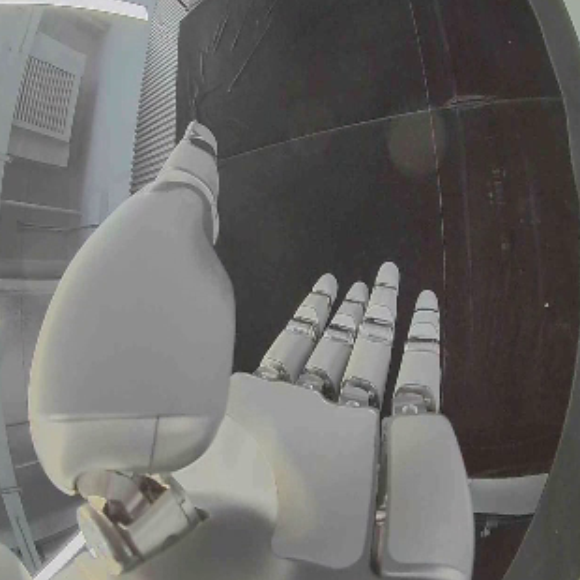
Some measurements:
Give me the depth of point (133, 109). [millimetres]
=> 1253 millimetres.
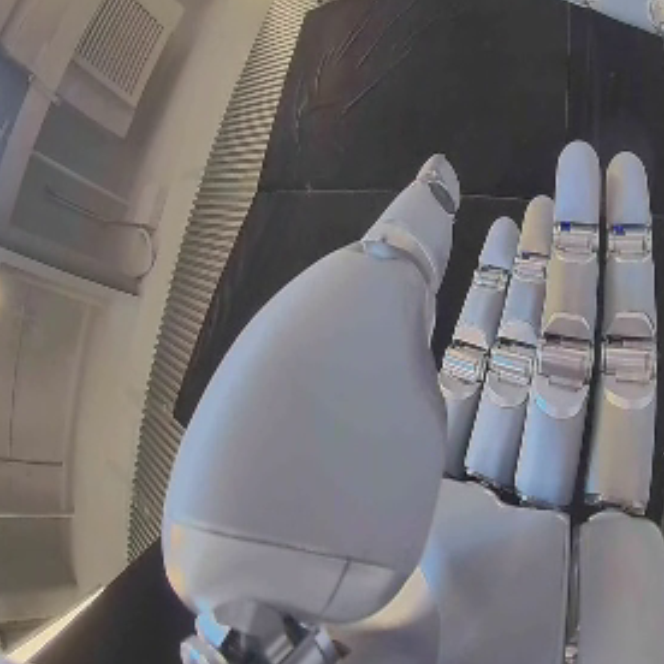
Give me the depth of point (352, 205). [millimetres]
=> 907 millimetres.
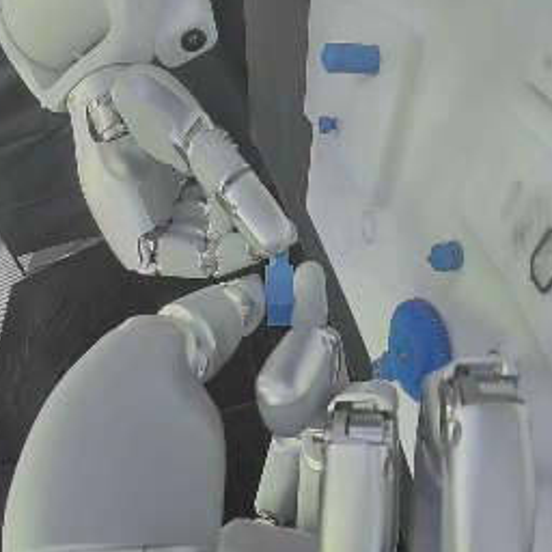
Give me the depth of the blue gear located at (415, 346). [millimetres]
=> 185 millimetres.
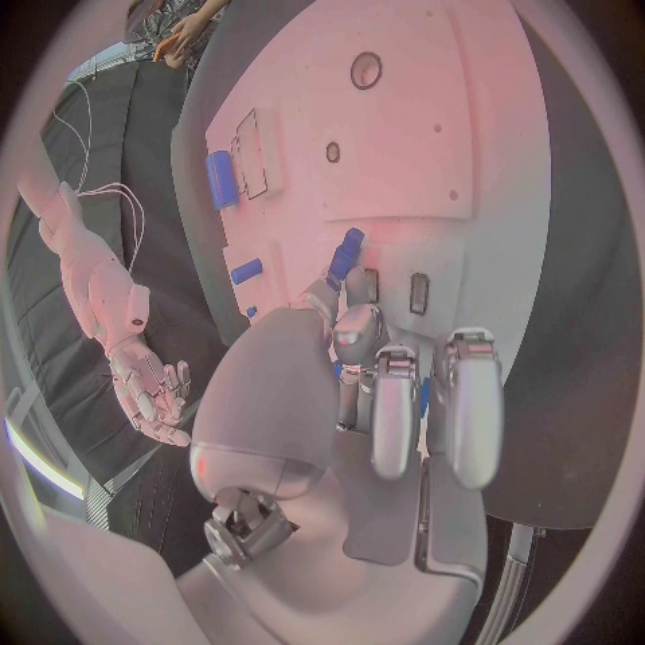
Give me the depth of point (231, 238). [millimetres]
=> 271 millimetres.
